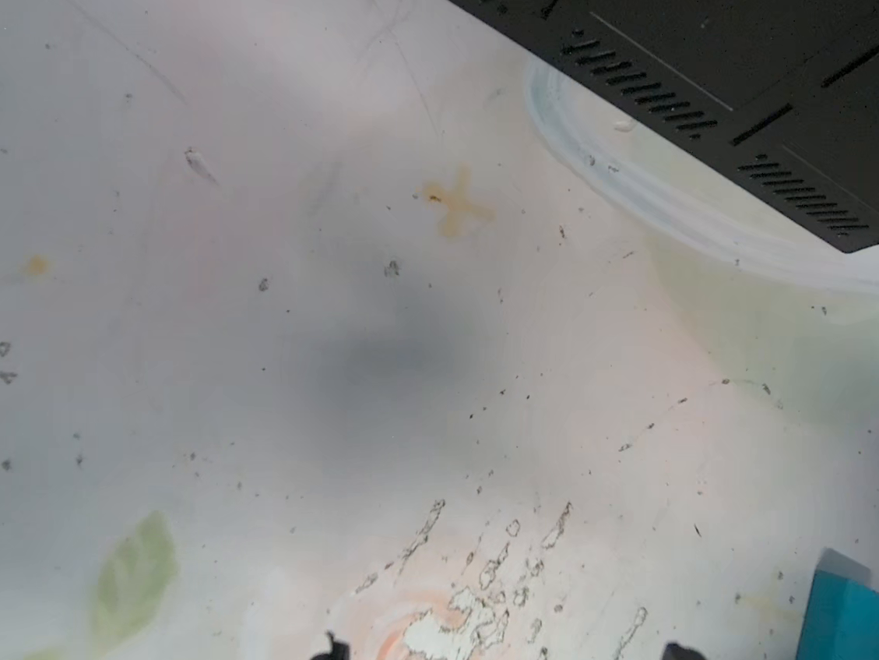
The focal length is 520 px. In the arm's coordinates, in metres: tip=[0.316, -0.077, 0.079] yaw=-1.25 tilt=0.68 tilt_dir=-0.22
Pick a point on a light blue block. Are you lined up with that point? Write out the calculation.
Light blue block: at (845, 630)
Going straight down, the gripper lands at: (421, 551)
Offset right in the picture ≈ 0.158 m
Offset up in the picture ≈ -0.038 m
Picture right, in the arm's axes = (cos(yaw), sin(yaw)) = (cos(-1.25), sin(-1.25)) = (0.315, -0.949)
Picture up, in the arm's axes = (-sin(yaw), cos(yaw)) = (0.949, 0.315)
Move = offset right × picture right + offset up × picture up = 0.158 × (0.315, -0.949) + (-0.038) × (0.949, 0.315) = (0.014, -0.162) m
Target = tip + move = (0.316, -0.077) + (0.014, -0.162) = (0.330, -0.239) m
Length of the move = √(0.014² + (-0.162)²) = 0.163 m
Lined up (within 0.02 m)? 0.163 ≥ 0.02, so no
